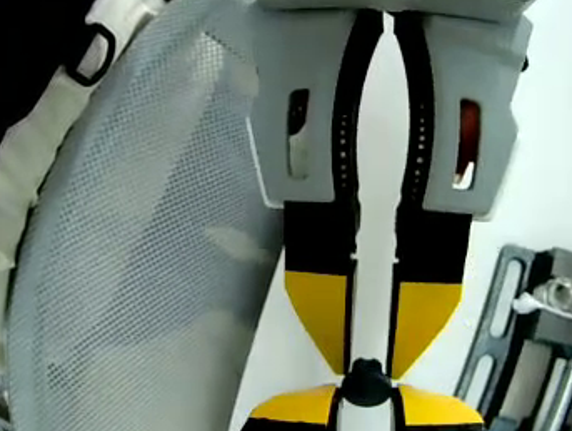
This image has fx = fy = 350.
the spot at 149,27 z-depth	21.5 centimetres
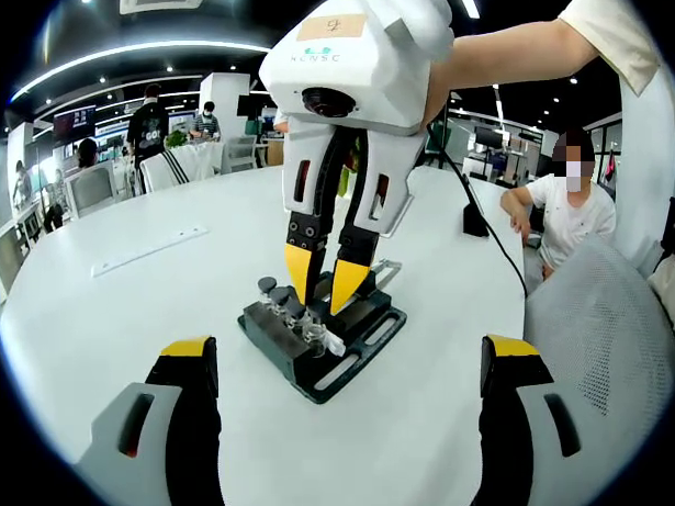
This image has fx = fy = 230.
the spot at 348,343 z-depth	22.4 centimetres
